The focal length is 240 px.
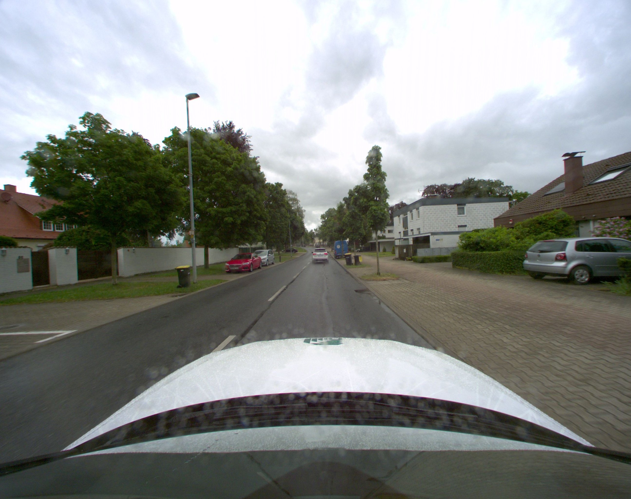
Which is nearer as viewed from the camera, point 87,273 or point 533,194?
point 87,273

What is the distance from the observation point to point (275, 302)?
6994 mm

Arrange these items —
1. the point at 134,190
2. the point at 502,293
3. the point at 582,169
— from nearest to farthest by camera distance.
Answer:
the point at 502,293 < the point at 134,190 < the point at 582,169

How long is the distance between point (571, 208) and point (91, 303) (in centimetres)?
2108

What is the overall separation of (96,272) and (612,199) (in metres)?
27.5

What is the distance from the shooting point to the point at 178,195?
1098 centimetres

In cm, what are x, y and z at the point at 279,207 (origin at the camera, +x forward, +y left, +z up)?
(4088, 709, 684)

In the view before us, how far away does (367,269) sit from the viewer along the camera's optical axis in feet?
53.7

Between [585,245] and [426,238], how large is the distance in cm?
1983

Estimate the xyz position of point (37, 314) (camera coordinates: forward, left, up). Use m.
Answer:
(6.27, 7.49, -1.73)

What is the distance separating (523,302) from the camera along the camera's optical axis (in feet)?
18.5

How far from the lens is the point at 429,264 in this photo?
1612cm

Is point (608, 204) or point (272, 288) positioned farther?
point (608, 204)

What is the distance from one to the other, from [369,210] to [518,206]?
43.7ft

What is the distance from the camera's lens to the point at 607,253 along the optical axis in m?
7.26

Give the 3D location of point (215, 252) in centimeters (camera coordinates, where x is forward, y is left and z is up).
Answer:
(3015, 1336, -56)

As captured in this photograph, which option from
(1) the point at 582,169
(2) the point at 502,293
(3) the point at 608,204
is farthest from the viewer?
(1) the point at 582,169

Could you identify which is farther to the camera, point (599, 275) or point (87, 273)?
point (87, 273)

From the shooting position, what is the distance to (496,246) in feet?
34.7

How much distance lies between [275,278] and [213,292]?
424cm

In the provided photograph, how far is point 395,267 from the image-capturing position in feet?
52.0

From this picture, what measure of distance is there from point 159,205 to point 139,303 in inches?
220

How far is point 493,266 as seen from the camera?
33.3 feet
